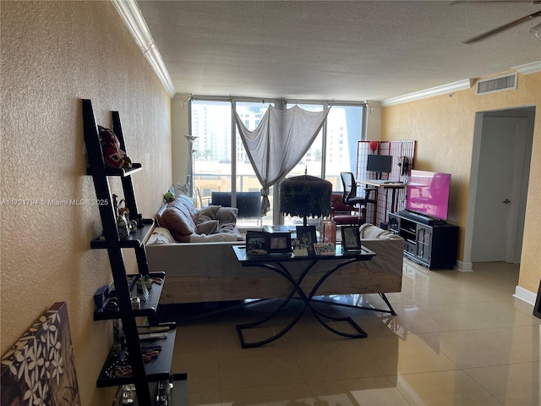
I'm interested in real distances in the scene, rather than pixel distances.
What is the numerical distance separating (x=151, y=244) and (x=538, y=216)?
3771 millimetres

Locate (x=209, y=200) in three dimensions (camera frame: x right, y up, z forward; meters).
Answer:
(-1.12, 0.05, 7.19)

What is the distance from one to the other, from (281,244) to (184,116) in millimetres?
4386

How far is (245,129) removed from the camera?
678 cm

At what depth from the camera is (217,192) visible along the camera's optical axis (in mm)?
7148

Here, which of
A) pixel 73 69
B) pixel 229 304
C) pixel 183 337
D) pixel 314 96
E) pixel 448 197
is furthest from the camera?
pixel 314 96

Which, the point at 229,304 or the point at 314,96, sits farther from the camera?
the point at 314,96

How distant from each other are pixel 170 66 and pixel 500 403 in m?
4.24

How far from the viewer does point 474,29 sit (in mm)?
2842

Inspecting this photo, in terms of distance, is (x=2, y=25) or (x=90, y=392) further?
(x=90, y=392)

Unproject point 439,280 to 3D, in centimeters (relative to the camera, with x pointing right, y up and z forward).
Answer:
(205, -94, 477)

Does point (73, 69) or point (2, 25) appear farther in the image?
point (73, 69)

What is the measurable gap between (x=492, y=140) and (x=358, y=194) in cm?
266

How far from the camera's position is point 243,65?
14.1 feet

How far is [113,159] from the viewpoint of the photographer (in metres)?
1.78

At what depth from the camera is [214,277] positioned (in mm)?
3369

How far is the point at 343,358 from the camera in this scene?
2.94m

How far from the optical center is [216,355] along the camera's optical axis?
295cm

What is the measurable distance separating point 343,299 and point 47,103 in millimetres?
3432

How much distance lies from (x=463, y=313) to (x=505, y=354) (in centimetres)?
80

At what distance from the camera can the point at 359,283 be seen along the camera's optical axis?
366 cm

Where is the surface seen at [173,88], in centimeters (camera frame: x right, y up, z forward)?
(-149, 176, 606)

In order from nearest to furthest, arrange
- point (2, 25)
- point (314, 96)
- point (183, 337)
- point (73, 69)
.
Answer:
point (2, 25) < point (73, 69) < point (183, 337) < point (314, 96)
